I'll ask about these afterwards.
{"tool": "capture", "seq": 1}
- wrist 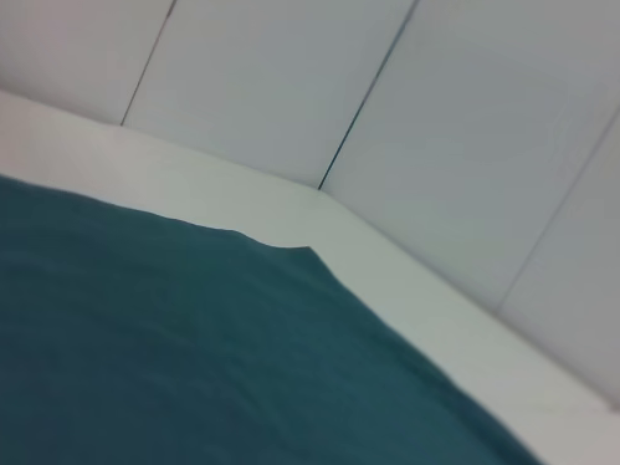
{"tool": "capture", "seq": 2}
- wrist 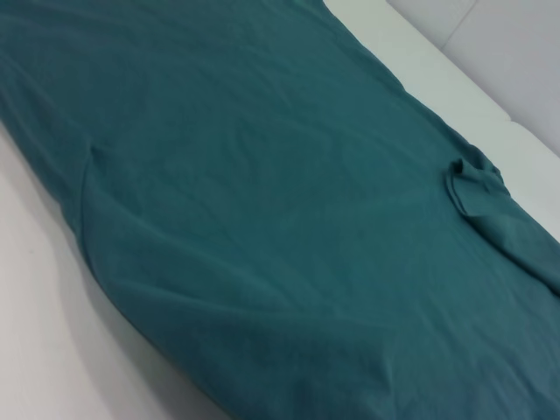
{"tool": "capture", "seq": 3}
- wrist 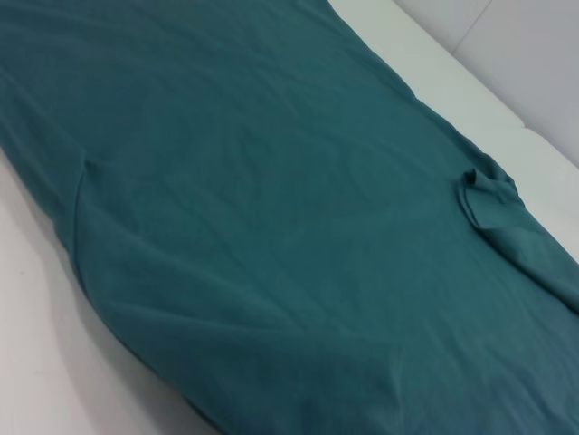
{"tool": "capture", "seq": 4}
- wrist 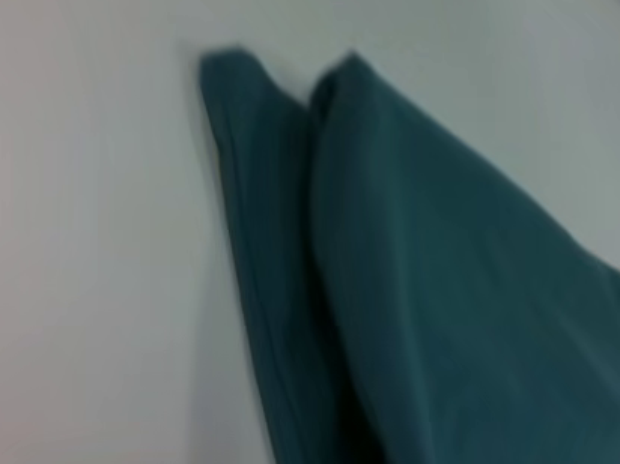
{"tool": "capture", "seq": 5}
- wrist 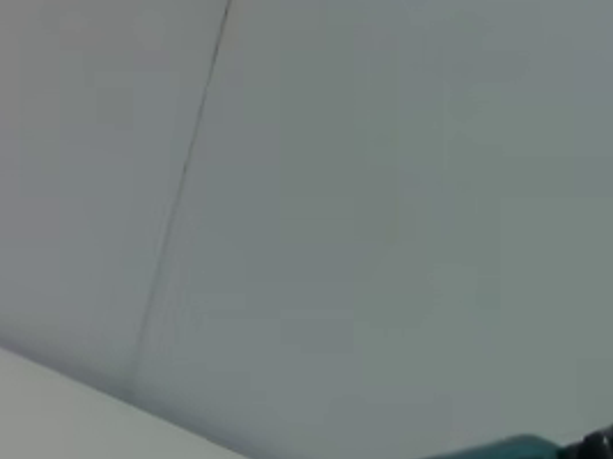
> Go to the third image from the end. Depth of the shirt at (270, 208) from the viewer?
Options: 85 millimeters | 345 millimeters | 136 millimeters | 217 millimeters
345 millimeters
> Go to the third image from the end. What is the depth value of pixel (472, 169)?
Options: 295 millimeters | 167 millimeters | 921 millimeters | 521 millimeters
521 millimeters
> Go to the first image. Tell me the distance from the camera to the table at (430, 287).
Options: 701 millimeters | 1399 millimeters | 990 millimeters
990 millimeters
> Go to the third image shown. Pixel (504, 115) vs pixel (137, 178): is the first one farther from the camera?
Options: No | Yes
Yes
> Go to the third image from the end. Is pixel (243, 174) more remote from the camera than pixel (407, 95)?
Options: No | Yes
No
